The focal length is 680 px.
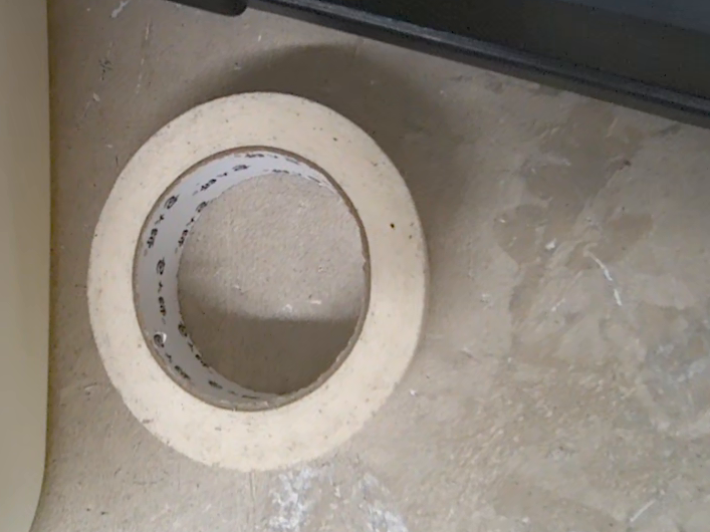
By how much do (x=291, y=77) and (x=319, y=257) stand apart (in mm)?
66

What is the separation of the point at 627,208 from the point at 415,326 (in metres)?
0.086

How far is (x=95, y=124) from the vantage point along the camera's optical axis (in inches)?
10.41

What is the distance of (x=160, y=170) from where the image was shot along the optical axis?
22.2cm

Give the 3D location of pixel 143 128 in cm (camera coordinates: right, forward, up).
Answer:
(-8.6, 26.2, 5.2)

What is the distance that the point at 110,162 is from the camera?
0.263 metres

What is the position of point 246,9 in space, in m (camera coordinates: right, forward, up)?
(-0.044, 0.260, 0.095)

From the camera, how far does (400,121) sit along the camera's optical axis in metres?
0.251

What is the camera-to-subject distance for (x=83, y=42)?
268 millimetres

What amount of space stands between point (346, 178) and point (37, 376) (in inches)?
5.11

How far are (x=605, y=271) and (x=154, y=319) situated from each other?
0.153 m

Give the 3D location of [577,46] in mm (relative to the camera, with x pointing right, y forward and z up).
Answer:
(60, 195, 57)

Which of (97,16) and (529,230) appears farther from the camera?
(97,16)

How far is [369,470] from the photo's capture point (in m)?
0.245

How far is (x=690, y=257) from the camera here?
0.238m

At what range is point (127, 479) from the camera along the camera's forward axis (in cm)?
25.4

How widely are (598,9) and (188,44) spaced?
6.09 inches

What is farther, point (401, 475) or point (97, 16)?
point (97, 16)

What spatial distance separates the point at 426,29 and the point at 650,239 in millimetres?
99

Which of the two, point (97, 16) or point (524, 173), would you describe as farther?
point (97, 16)

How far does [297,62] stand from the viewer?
0.256 metres
